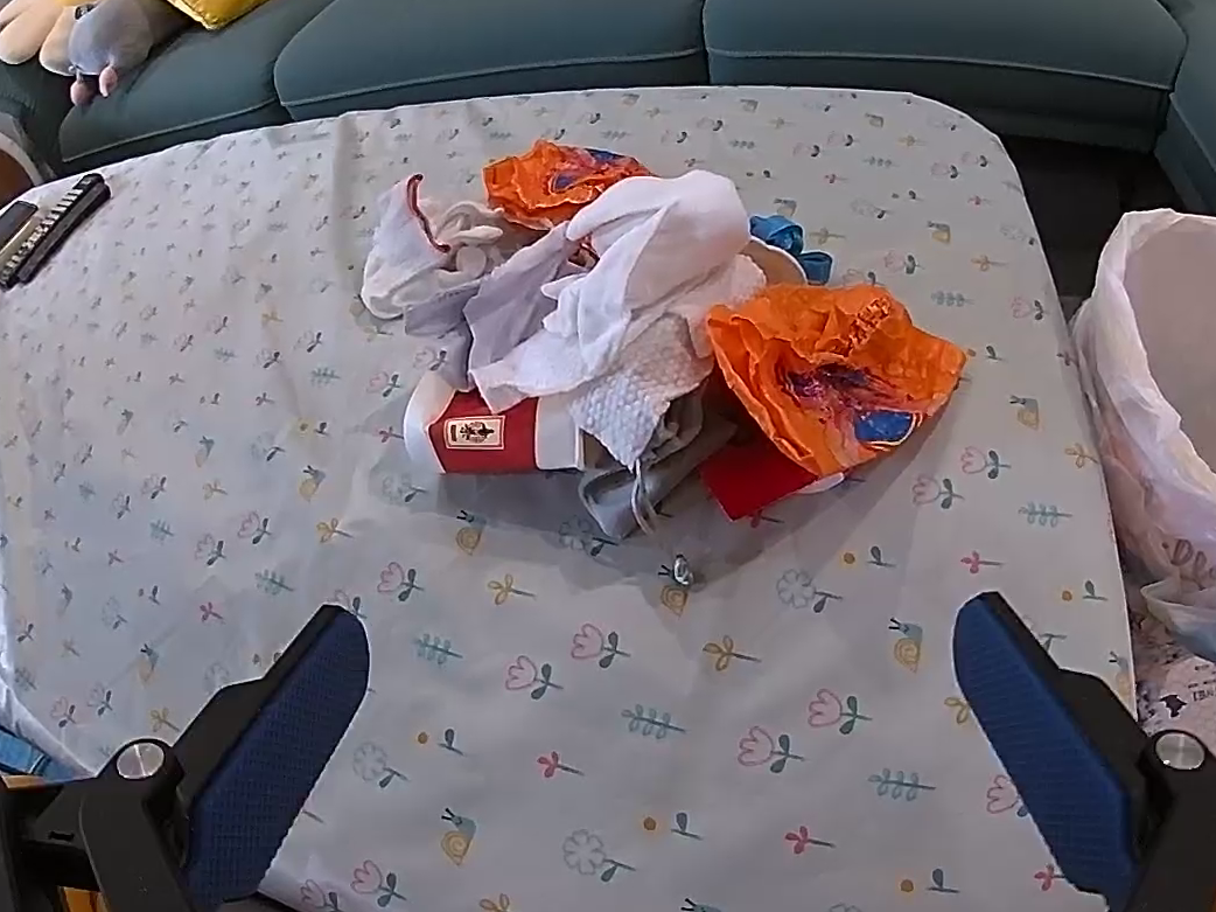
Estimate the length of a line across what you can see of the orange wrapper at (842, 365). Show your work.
Physical span ≈ 8.6 cm
Endpoints: (779, 286), (902, 440)
Span in the image = √((902 - 779)² + (440 - 286)²) = 197 px
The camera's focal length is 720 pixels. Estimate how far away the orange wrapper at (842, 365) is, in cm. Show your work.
Depth = focal length × physical span / span in the image = 720 × 8.6 / 197 = 31.4 cm
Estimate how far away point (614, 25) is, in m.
0.883
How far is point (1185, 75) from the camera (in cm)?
71.7
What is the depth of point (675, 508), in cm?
31.3
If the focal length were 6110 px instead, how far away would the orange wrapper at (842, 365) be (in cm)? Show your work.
Depth = focal length × physical span / span in the image = 6110 × 8.6 / 197 = 266.7 cm
